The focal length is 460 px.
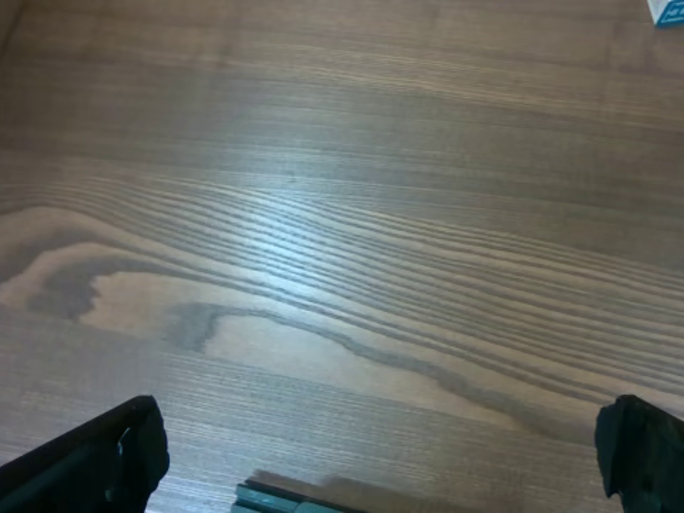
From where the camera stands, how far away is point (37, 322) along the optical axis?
1.476ft

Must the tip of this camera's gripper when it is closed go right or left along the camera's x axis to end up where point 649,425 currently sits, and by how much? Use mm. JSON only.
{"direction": "right", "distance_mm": 47}

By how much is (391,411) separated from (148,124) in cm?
36.2

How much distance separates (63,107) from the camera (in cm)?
51.0

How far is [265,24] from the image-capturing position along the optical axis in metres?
0.48

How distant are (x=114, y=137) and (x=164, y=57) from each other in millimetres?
98

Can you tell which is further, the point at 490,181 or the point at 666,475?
the point at 490,181

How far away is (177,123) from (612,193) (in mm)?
408

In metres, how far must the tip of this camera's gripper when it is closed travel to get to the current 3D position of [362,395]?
0.28

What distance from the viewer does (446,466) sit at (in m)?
0.34

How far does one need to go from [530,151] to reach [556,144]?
2.3 centimetres

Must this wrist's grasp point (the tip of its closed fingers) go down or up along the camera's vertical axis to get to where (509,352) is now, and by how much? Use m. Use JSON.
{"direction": "down", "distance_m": 0.041}

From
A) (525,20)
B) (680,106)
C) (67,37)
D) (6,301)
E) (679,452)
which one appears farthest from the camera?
(67,37)

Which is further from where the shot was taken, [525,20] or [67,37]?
[67,37]

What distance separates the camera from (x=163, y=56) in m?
0.50

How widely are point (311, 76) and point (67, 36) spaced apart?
0.29 m

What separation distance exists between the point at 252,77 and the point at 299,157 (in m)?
0.10

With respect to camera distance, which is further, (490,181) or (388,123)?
(388,123)

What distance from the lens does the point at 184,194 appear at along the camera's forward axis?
1.478 feet

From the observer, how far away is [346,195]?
1.357 feet

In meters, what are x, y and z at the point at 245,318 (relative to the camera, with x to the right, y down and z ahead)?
(-0.081, 0.053, 0.406)

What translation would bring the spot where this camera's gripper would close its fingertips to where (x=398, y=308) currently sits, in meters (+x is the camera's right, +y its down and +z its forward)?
(0.038, 0.009, 0.284)

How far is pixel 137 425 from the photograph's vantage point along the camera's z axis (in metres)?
0.09

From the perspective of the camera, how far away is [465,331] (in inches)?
14.24

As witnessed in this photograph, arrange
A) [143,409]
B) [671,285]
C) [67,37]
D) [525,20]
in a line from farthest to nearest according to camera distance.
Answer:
[67,37]
[525,20]
[671,285]
[143,409]

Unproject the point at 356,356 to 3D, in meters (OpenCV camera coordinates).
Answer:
(0.013, 0.081, 0.376)

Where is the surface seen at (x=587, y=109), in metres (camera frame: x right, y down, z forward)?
(0.216, -0.130, 0.385)
